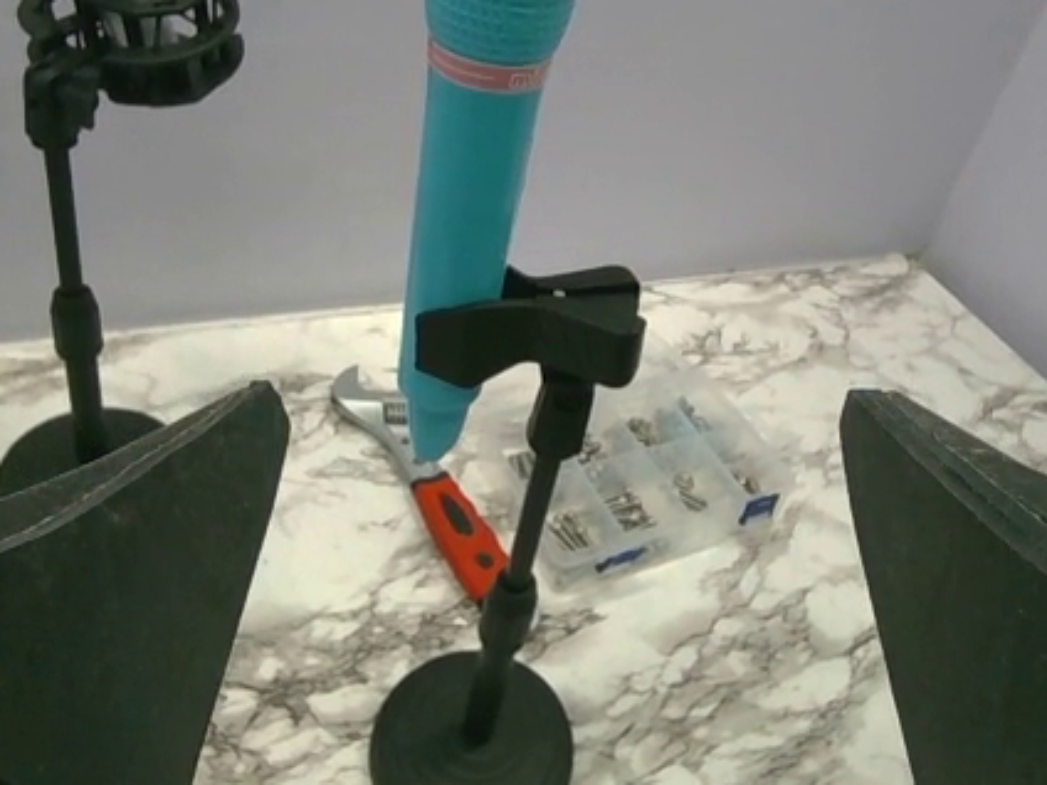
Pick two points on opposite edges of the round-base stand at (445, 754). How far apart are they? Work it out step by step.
Physical span ≈ 10.6 cm
Edge pixels: (371, 754), (571, 754)
Span in the image = 571 − 371 = 200 px
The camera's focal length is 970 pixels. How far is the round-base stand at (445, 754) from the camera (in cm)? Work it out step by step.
Distance = focal length × physical span ÷ span in the image = 970 × 10.6 ÷ 200 = 51.4 cm
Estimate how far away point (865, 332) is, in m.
0.953
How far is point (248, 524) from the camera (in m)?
0.134
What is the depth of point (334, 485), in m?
0.653
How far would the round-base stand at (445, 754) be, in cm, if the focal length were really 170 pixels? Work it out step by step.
Distance = focal length × physical span ÷ span in the image = 170 × 10.6 ÷ 200 = 9.0 cm
